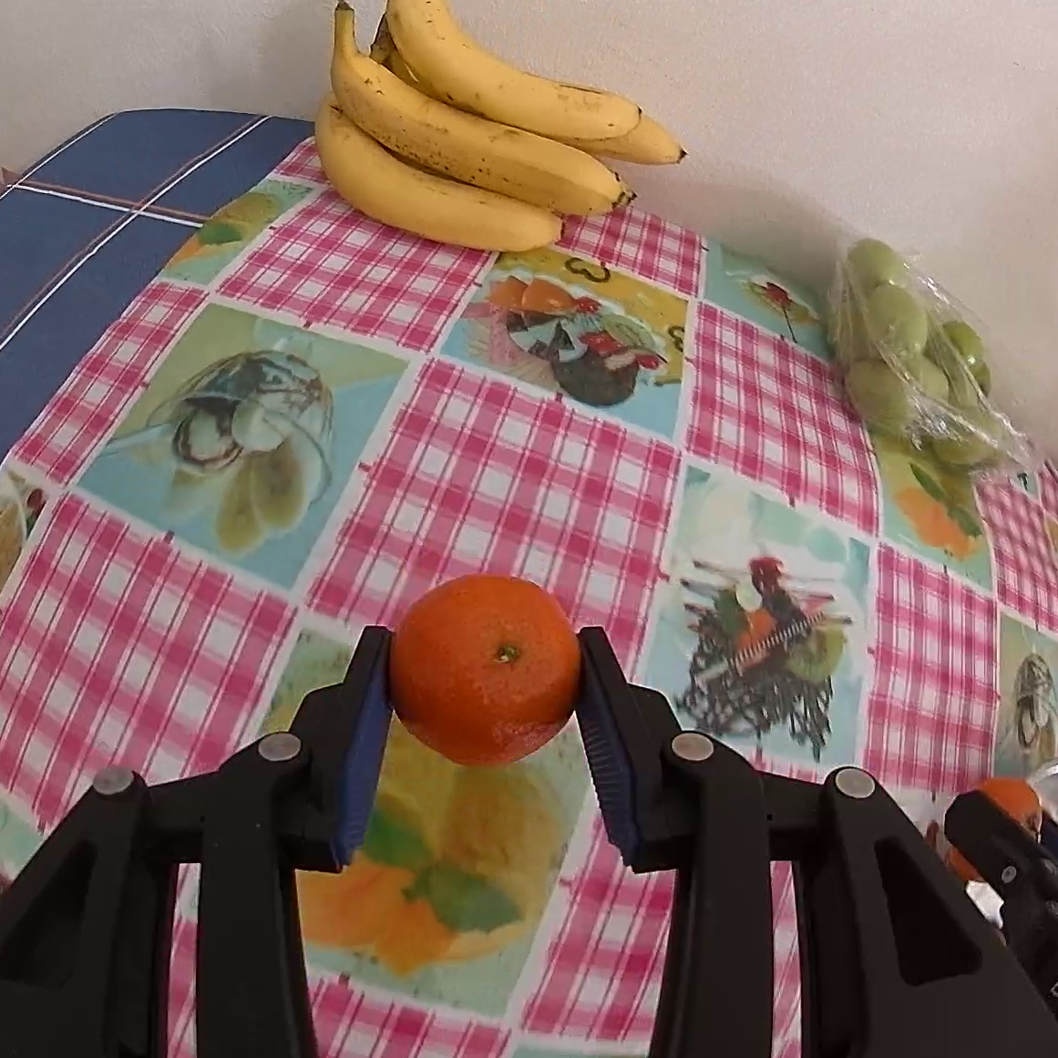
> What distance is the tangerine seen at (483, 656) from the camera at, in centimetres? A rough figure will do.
10
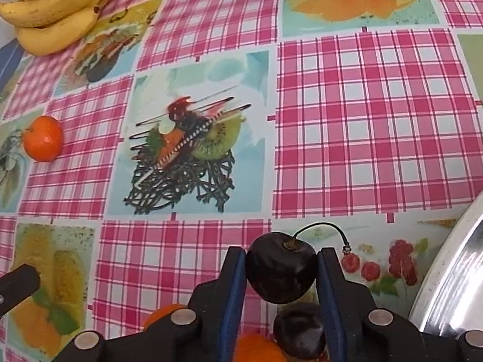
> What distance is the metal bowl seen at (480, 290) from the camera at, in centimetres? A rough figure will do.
13
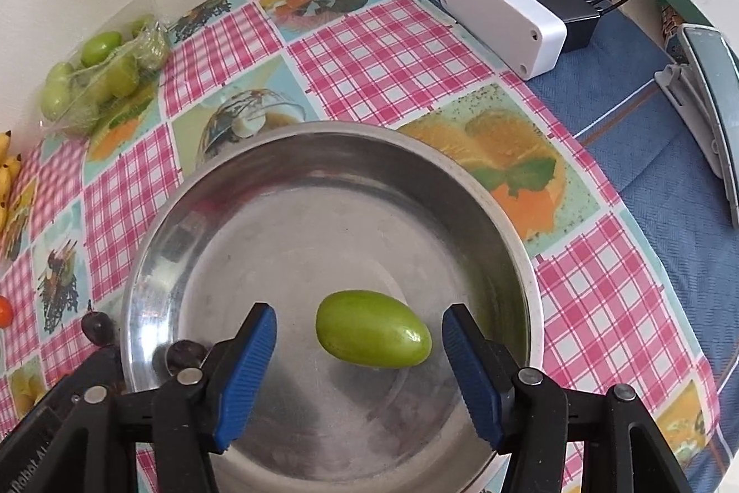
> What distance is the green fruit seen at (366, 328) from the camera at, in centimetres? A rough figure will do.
15
